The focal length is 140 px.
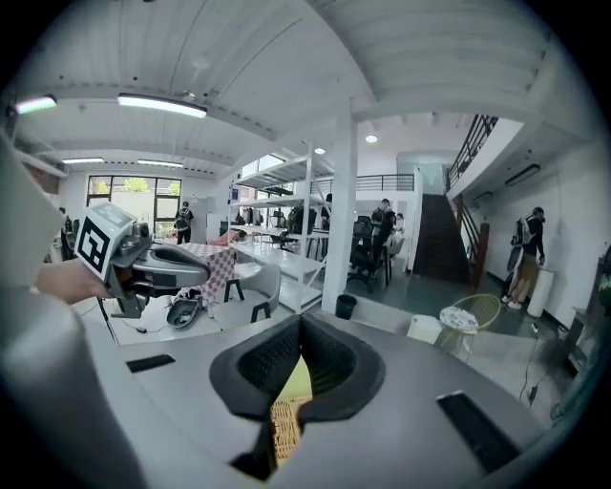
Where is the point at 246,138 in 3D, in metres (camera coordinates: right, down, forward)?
(-1.204, -2.182, 2.517)

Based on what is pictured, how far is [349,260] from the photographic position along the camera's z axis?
6.462 feet

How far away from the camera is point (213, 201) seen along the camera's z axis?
15.660 ft

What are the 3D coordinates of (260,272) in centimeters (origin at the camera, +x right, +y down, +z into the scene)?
(-40.3, 27.5, 127.0)

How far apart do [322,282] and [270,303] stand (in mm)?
1610

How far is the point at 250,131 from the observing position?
2.024 m

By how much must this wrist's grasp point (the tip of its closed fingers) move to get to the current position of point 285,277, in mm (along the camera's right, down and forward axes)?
(-327, 577, 2439)

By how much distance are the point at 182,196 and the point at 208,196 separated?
0.927m

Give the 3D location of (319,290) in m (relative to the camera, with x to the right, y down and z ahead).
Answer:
(0.221, 0.721, 2.083)

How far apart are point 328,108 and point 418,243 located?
9.677 ft

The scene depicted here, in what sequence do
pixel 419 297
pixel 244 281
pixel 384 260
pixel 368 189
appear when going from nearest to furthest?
1. pixel 244 281
2. pixel 419 297
3. pixel 384 260
4. pixel 368 189

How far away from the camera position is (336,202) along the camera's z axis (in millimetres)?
1687

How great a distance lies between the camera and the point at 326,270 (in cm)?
182.3

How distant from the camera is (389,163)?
571.3 cm

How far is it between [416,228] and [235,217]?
6.204 m

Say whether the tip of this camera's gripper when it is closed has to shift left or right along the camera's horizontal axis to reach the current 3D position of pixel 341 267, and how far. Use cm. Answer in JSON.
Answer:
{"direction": "right", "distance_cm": 45.4}

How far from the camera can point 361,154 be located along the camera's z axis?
20.994 ft

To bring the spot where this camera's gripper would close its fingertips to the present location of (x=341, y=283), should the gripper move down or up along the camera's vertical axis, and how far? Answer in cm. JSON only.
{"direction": "down", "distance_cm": 47.0}

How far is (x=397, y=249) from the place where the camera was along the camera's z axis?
207.2 centimetres

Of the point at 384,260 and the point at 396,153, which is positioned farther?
the point at 396,153

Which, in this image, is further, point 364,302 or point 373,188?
point 373,188

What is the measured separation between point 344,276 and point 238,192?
5.664 meters

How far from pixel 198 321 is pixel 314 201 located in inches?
76.93

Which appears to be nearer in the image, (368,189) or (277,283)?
(277,283)

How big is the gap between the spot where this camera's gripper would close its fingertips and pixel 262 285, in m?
1.239

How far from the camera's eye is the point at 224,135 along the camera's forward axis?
2.312 metres

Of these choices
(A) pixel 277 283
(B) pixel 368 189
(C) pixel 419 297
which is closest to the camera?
(A) pixel 277 283
